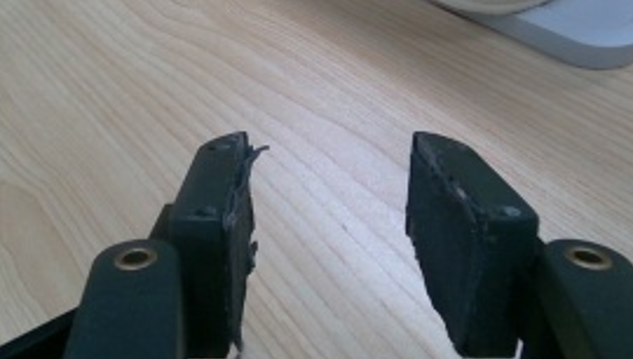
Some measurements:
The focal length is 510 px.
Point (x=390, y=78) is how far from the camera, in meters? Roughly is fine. 0.22
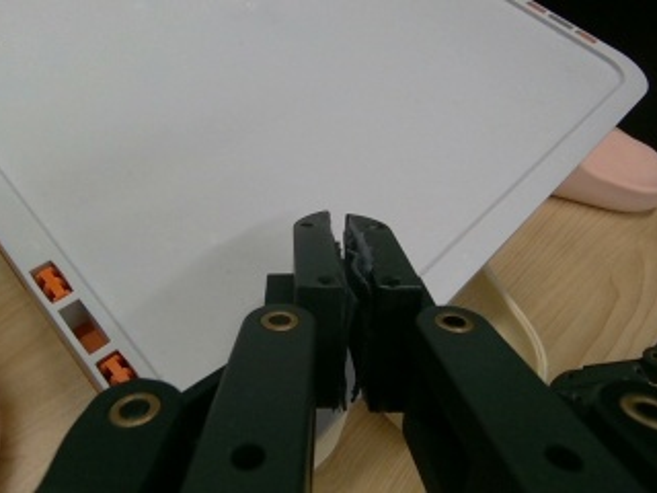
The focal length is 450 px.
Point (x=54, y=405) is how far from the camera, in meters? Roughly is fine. 0.23
